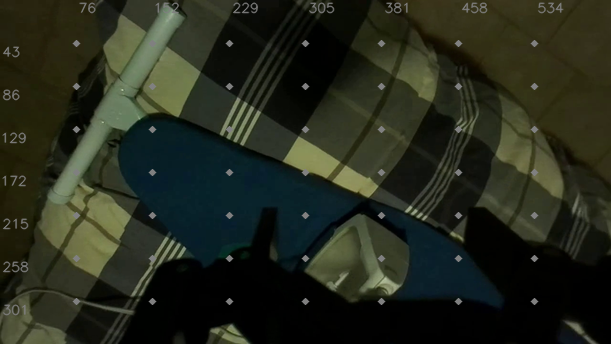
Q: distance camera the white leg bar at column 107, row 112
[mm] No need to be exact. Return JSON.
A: {"answer_mm": 505}
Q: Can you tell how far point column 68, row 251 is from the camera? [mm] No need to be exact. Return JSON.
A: {"answer_mm": 582}
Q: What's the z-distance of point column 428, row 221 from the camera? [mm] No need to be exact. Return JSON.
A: {"answer_mm": 540}
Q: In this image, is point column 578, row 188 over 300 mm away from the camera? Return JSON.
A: {"answer": true}
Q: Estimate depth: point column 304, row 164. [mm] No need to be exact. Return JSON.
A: {"answer_mm": 505}
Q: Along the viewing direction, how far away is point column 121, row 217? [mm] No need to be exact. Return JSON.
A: {"answer_mm": 548}
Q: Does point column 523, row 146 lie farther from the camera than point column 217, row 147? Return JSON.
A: {"answer": true}
